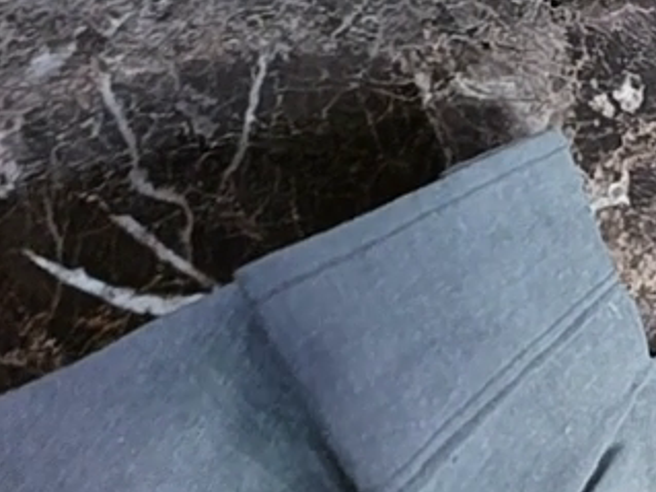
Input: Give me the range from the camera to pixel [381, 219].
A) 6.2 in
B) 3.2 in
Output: A) 6.2 in
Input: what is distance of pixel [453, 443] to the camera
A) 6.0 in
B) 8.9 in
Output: A) 6.0 in
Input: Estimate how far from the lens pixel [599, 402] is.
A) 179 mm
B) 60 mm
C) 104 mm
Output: A) 179 mm
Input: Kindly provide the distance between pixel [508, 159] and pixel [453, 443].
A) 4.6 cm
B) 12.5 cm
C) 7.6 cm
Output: C) 7.6 cm
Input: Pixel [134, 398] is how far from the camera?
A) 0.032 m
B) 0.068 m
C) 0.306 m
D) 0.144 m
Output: D) 0.144 m
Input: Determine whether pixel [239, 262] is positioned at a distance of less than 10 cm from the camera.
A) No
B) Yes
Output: A) No
